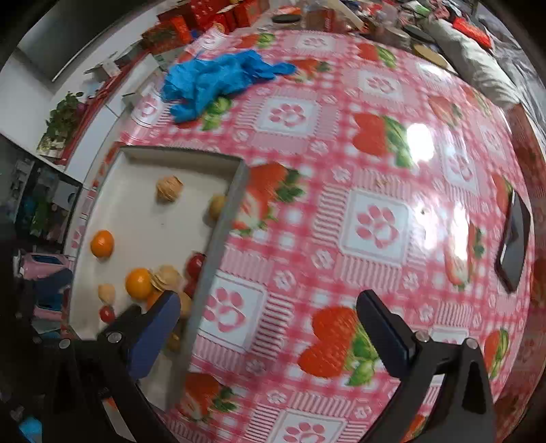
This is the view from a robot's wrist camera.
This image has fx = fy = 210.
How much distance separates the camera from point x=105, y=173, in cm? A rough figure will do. 23
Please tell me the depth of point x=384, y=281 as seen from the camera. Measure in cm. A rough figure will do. 18
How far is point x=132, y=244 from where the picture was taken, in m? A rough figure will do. 0.22
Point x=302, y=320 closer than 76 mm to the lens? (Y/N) N
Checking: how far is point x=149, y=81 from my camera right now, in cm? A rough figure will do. 104
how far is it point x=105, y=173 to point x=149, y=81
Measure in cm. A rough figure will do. 145
